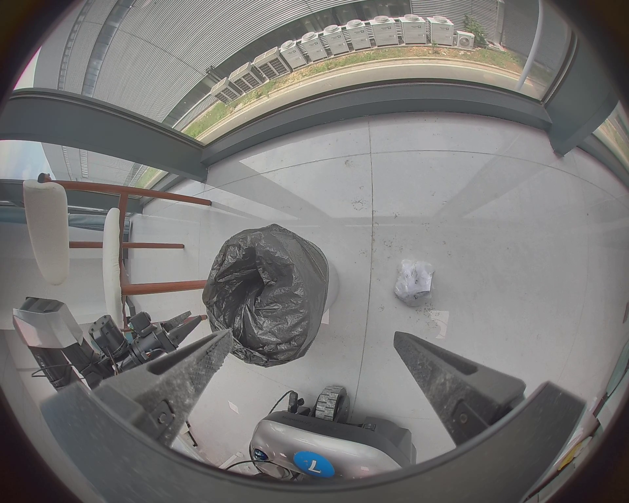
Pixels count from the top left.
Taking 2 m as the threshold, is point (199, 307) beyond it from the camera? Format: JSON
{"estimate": false}
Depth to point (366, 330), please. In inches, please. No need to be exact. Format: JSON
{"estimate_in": 17}
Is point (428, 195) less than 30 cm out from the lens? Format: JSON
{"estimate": false}
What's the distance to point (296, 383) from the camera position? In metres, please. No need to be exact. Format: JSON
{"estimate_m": 0.52}
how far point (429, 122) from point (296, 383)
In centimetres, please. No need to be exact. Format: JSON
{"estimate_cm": 94}
